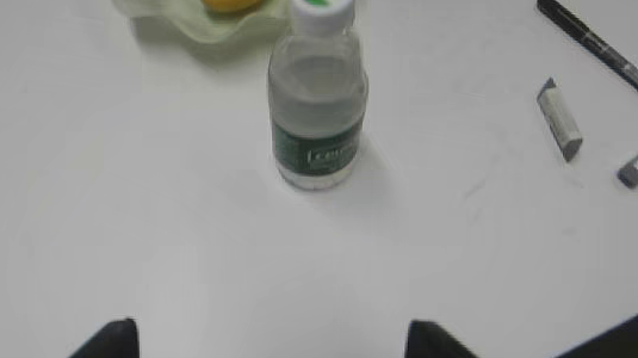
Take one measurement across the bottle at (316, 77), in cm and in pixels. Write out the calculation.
Physical size: about 5.4 cm
Edges: (268, 77), (366, 77)
Size in the image = 366 - 268 = 98 px
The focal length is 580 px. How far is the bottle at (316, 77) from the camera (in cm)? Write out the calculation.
Depth = focal length * physical size / size in the image = 580 * 5.4 / 98 = 32.0 cm
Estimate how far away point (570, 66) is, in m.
0.450
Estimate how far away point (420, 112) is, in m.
0.441
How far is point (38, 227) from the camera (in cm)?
42.1
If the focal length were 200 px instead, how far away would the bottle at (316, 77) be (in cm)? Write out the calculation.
Depth = focal length * physical size / size in the image = 200 * 5.4 / 98 = 11.0 cm
